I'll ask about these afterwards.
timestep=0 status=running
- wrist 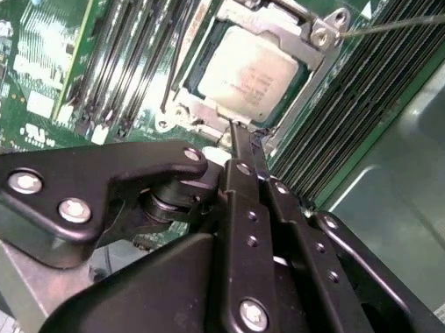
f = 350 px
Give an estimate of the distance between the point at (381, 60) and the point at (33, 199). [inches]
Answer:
about 7.1 inches
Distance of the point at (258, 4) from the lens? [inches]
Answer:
about 6.7 inches
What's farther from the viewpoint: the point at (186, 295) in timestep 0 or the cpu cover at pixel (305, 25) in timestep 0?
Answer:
the cpu cover at pixel (305, 25) in timestep 0
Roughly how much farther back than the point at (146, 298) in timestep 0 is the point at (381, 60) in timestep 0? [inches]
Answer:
about 4.8 inches
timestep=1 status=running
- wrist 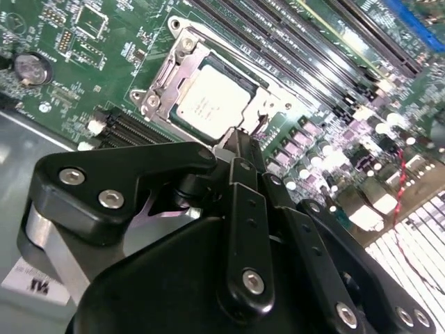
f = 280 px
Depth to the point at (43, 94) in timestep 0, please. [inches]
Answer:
about 7.5 inches
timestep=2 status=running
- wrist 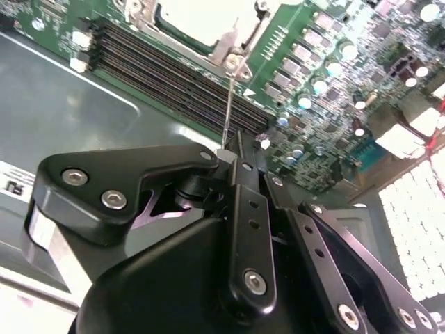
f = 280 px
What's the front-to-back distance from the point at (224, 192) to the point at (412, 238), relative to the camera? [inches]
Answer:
about 1.8 inches
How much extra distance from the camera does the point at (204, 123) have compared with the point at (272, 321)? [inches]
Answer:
about 6.2 inches
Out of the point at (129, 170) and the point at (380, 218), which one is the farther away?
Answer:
the point at (380, 218)
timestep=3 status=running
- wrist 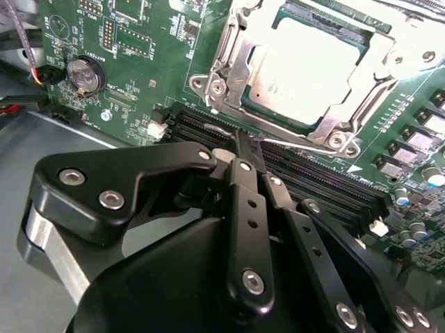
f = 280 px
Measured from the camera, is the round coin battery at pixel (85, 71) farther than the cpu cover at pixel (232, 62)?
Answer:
yes
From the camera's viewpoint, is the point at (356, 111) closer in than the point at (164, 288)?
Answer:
no
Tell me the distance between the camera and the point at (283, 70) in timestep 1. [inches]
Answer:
about 7.3 inches
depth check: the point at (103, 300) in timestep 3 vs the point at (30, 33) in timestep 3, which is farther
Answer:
the point at (30, 33) in timestep 3
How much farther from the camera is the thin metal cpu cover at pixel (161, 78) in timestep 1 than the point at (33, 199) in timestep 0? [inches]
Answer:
4.7 inches
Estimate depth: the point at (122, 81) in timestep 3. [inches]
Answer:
about 6.5 inches
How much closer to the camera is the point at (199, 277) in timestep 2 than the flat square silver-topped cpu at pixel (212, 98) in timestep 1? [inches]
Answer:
4.9 inches
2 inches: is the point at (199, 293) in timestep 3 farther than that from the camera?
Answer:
yes
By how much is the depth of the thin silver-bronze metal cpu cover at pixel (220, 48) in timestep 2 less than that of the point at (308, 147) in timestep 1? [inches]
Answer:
1.6 inches
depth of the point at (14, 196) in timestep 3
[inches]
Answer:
about 5.6 inches
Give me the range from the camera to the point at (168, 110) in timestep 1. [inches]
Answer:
about 7.6 inches
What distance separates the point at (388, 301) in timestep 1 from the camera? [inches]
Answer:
about 3.2 inches
